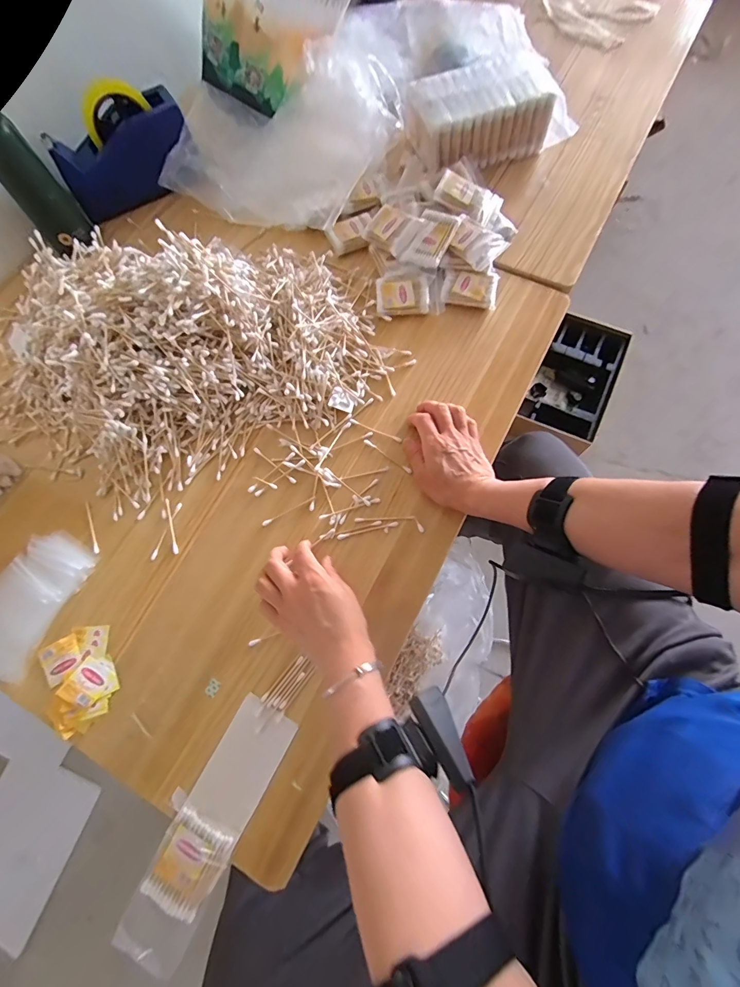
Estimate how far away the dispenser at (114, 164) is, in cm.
58.8
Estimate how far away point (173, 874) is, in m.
0.36
